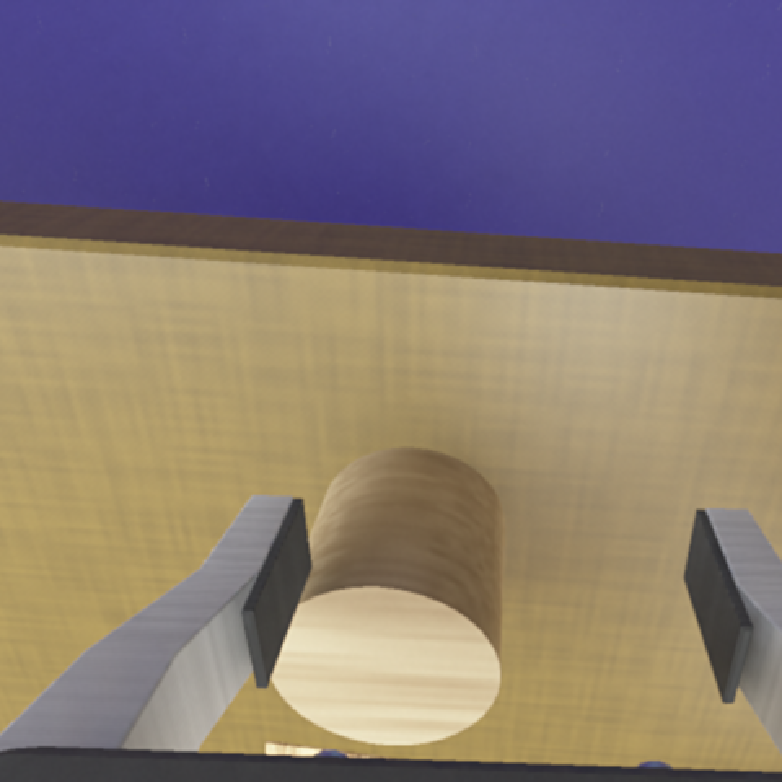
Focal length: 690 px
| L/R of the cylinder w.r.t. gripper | left |
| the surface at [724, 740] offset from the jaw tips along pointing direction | 4 cm |
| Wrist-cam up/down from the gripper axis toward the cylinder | down |
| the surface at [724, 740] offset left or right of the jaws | 7 cm to the right |
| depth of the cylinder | 13 cm |
